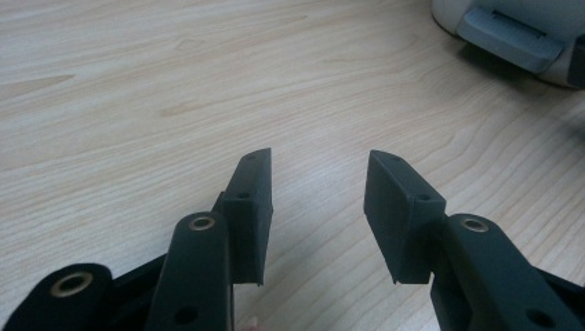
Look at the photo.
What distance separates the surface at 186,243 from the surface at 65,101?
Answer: 153 millimetres
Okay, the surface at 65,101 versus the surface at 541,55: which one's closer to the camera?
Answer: the surface at 65,101
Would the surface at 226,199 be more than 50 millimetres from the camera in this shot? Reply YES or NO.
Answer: YES
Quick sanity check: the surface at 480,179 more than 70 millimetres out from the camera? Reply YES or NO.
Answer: YES
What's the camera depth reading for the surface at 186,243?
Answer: 65 millimetres
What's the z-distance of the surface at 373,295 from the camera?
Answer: 124 millimetres
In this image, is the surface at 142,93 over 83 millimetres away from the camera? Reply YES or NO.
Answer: YES
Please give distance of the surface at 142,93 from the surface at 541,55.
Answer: 258 millimetres
